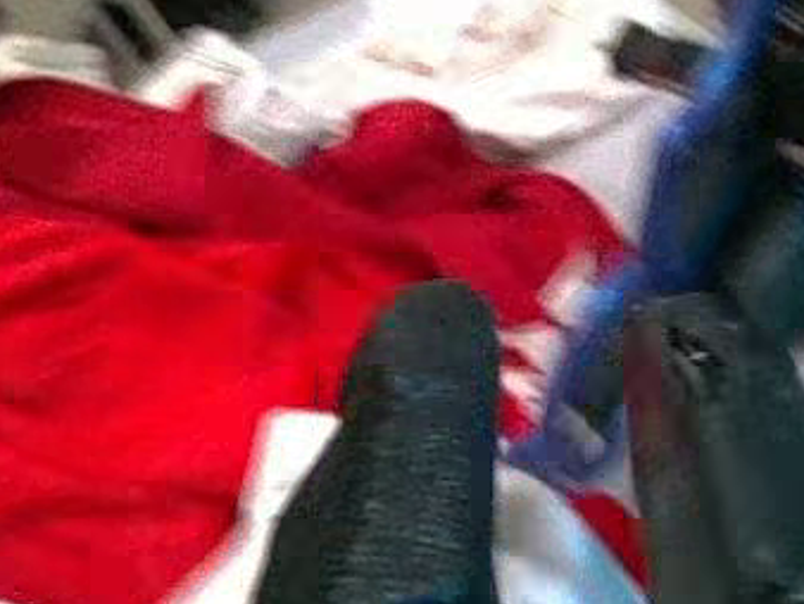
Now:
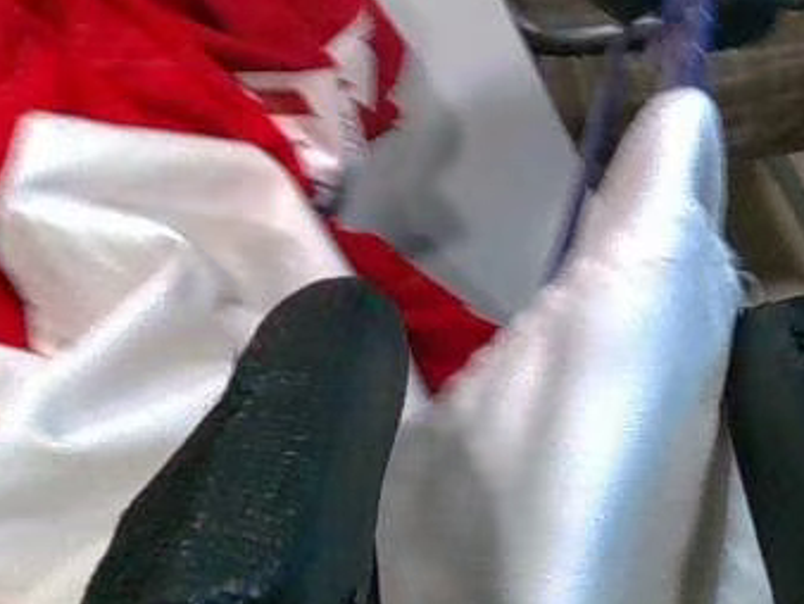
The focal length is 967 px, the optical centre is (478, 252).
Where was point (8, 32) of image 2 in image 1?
[260, 327]
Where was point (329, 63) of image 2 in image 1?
[542, 312]
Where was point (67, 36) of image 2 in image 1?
[310, 322]
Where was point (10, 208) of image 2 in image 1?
[250, 513]
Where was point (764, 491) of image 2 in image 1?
on the gripper
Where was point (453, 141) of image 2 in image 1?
hidden
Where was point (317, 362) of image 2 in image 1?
on the gripper
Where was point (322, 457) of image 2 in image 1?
on the gripper
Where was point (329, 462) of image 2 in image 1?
on the gripper
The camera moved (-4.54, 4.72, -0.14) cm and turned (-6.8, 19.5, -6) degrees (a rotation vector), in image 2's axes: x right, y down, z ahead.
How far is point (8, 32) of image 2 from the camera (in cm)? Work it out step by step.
Same point in image 1: (260, 327)
Lens distortion: small
Corrected for the turn = (260, 327) rotated by (6.8, -19.5, 6) degrees = (-132, 168)
Disparity in x = -132 - 8 = -140 px
Pixels from centre = -132 - 478 = -610 px
Depth = (focal length × move right - pixels from centre × move ahead) / disparity = (967 × (-4.54) - (-610) × (-0.14)) / (-140) = (-4390.18 - 85.4) / (-140) = -4475.58 / (-140) = 32.0 cm
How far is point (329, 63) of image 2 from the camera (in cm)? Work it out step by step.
Same point in image 1: (542, 312)
Lens distortion: small
Corrected for the turn = (542, 312) rotated by (6.8, -19.5, 6) degrees = (205, 185)
Disparity in x = 205 - 329 = -124 px
Pixels from centre = 205 - 478 = -273 px
Depth = (focal length × move right - pixels from centre × move ahead) / disparity = (967 × (-4.54) - (-273) × (-0.14)) / (-124) = (-4390.18 - 38.22) / (-124) = -4428.4 / (-124) = 35.7 cm
